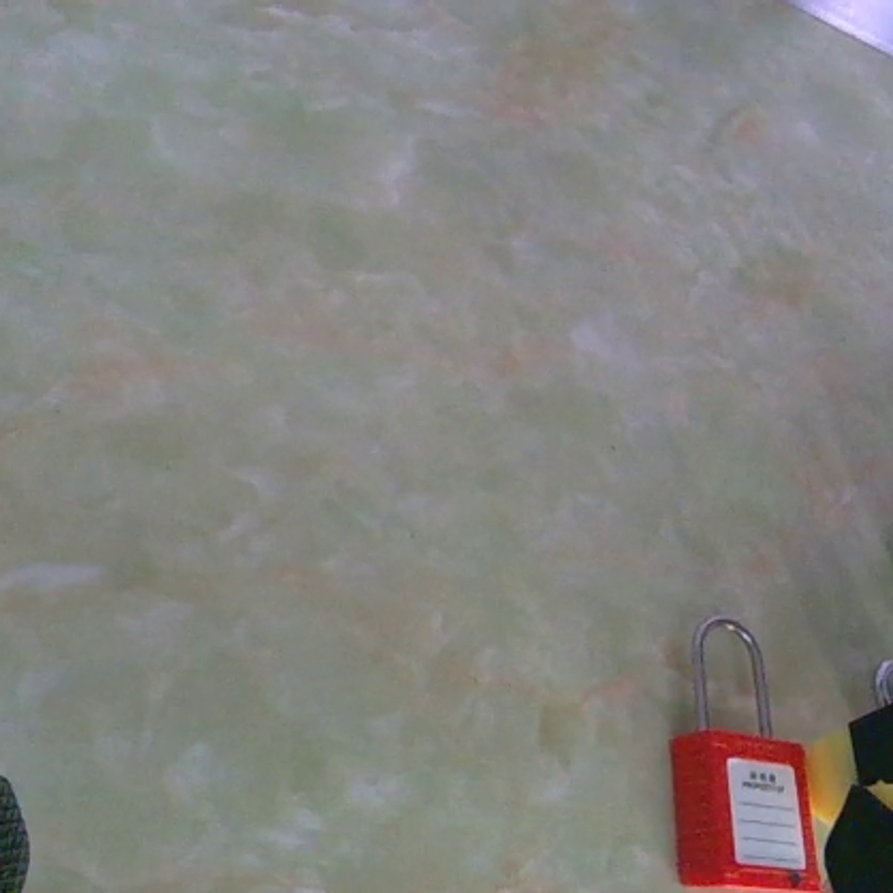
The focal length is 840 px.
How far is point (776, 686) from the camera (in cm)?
30.2
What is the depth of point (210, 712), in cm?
21.9
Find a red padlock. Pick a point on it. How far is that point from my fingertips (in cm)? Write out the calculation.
Where the fingertips would meet: at (428, 774), depth ~ 9.5 cm
Red padlock: at (744, 821), depth ~ 24.9 cm
Ahead = object depth - fingertip depth = 24.9 - 9.5 = 15.4 cm
Right of the fingertips ~ 9.6 cm
Down from the fingertips ~ 6.3 cm
Straight-line distance = sqrt(ahead**2 + right**2 + down**2) = sqrt(15.4**2 + 9.6**2 + 6.3**2) = 19.2 cm
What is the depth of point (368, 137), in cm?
32.5
